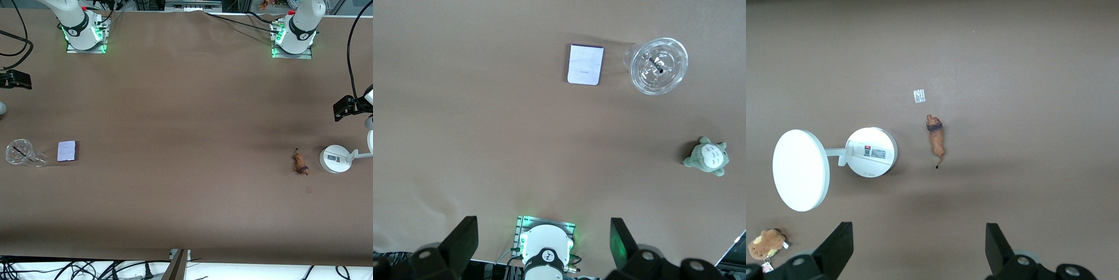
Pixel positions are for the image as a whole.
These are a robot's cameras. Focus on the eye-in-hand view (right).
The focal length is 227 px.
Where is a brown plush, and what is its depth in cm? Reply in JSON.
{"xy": [766, 243], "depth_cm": 56.5}
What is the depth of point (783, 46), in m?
0.547
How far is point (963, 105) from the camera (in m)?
0.538
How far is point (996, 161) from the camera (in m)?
0.546
